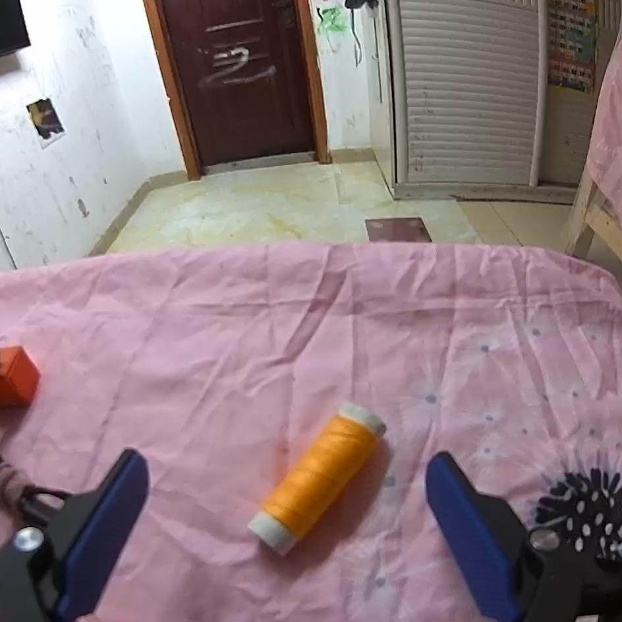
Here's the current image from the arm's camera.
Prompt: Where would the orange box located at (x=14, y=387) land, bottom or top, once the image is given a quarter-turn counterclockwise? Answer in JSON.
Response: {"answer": "bottom"}

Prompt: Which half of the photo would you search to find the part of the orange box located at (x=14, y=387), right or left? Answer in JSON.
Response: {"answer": "left"}

